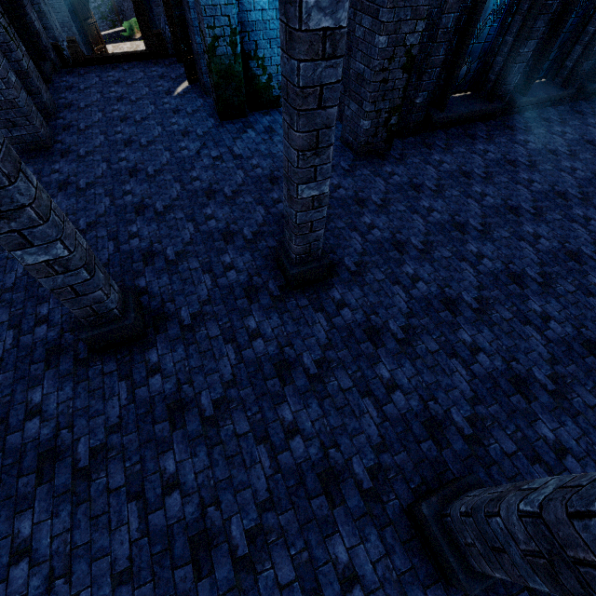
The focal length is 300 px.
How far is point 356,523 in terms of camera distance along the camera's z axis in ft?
10.7

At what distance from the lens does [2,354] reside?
4328 mm

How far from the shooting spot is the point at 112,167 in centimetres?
725

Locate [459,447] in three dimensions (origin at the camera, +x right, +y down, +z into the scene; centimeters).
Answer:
(202, 187, 372)

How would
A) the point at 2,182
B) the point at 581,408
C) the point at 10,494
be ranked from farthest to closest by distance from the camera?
1. the point at 581,408
2. the point at 10,494
3. the point at 2,182

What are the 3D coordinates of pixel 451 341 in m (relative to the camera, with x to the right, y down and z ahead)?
(2.37, 0.67, 4.60)

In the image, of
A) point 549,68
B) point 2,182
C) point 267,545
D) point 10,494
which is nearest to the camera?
point 2,182

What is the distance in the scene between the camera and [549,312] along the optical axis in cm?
496

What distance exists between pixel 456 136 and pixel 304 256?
7.08 meters

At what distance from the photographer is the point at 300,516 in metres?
3.28

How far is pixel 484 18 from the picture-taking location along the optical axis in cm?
720

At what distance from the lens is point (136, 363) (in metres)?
4.29

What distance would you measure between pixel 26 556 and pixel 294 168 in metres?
5.00

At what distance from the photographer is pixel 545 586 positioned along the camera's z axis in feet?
6.11

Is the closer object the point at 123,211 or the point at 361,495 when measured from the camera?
the point at 361,495

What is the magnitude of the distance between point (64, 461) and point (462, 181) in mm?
9024

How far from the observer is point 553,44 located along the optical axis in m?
7.76

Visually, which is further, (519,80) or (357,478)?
(519,80)

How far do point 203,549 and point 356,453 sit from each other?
192 centimetres

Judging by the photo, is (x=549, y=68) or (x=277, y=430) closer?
(x=277, y=430)

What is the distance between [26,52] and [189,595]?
12.6 meters

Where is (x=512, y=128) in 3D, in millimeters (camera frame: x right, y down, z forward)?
(6410, -5075, 8898)

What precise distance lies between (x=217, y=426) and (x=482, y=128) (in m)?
10.6
